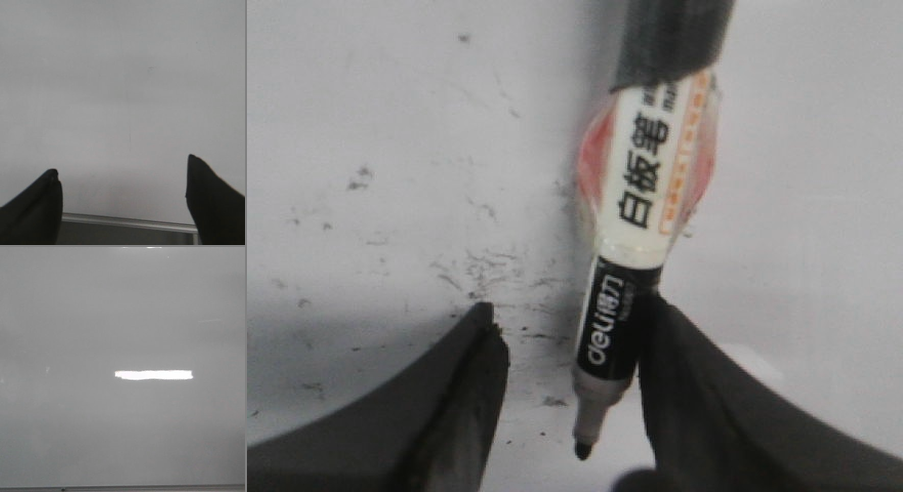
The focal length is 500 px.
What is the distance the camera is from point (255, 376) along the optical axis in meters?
0.14

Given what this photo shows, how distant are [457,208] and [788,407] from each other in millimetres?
82

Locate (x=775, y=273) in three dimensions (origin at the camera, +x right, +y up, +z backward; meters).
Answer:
(0.051, -0.013, -0.130)

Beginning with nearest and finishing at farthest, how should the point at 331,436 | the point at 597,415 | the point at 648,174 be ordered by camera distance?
the point at 331,436, the point at 648,174, the point at 597,415

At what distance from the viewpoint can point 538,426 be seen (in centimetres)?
15.1

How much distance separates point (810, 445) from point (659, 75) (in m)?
0.06

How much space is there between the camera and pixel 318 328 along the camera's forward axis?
13.5 centimetres

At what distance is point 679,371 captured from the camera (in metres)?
0.09

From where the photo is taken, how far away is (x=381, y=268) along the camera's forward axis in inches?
5.05

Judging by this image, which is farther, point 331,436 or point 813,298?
point 813,298

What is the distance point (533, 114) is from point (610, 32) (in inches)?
0.95

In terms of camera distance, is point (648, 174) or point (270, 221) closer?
point (648, 174)

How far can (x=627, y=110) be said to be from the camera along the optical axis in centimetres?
9.3

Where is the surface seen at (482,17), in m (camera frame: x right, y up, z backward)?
(-0.019, 0.043, -0.104)

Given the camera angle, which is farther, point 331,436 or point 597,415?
point 597,415

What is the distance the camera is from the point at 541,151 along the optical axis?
0.12m

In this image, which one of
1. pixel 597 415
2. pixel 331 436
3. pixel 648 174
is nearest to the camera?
pixel 331 436

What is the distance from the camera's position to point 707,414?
8.2cm

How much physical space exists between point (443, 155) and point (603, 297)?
4.9 cm

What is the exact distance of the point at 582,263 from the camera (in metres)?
0.13

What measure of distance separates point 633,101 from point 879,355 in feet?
0.36

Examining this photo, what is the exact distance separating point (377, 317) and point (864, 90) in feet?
0.43

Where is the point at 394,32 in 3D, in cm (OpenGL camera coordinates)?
(-3.8, 4.0, -10.5)
